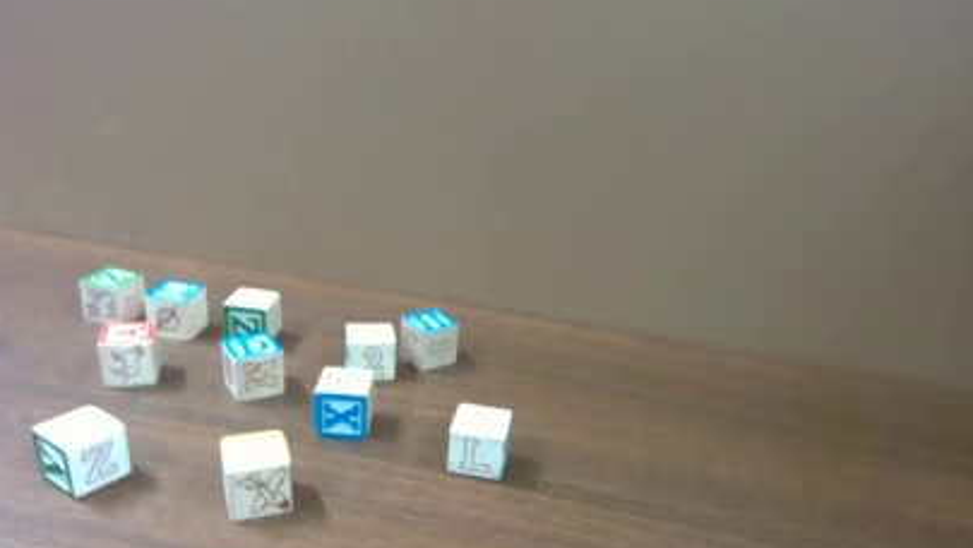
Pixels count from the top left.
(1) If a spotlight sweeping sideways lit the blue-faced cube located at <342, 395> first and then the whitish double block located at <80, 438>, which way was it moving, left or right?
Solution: left
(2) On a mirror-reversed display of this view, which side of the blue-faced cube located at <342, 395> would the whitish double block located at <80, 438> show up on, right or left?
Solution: right
